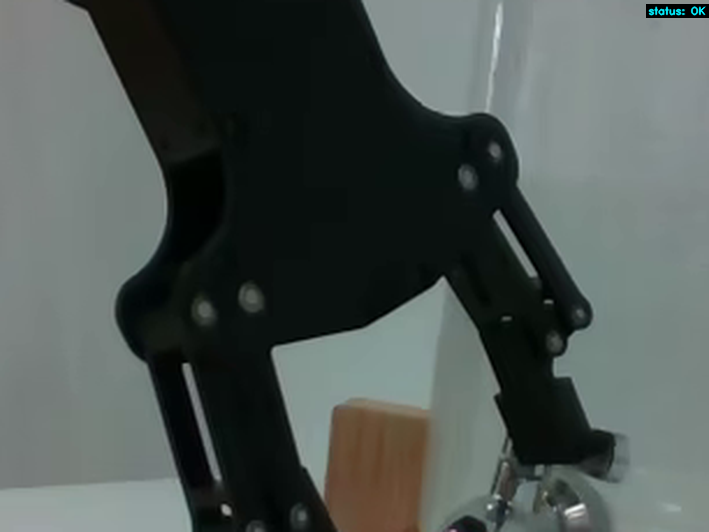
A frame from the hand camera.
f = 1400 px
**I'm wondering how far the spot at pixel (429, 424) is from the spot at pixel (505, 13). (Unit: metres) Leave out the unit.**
0.121

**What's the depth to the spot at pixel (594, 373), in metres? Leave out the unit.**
0.366

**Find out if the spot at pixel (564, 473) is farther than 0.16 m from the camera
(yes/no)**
Yes

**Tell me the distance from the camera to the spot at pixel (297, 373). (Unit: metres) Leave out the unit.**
0.838

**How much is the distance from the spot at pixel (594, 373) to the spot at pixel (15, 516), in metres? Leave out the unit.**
0.470

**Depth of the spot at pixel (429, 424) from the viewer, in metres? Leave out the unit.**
0.416

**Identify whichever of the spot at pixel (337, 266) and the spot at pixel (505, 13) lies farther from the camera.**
spot at pixel (505, 13)

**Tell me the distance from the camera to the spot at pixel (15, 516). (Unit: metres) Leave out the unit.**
0.752

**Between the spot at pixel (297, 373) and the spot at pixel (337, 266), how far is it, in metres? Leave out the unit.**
0.568

